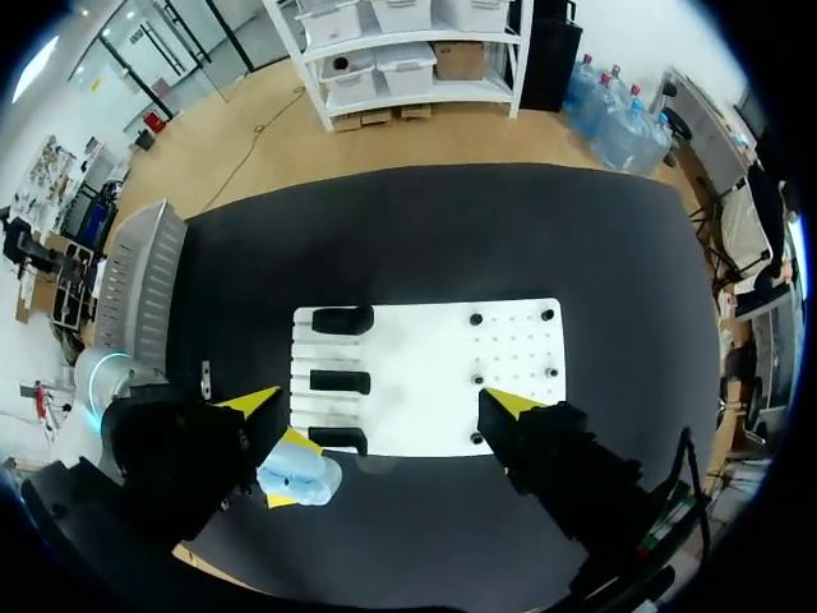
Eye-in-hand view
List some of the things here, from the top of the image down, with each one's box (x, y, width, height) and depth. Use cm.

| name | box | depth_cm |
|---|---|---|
| white storage bin | [319, 50, 58, 55] | 104.5 |
| white metal shelf | [326, 73, 186, 44] | 114.2 |
| white pegboard | [290, 299, 277, 158] | 25.8 |
| black peg | [311, 306, 63, 30] | 24.9 |
| black peg | [309, 370, 62, 26] | 23.7 |

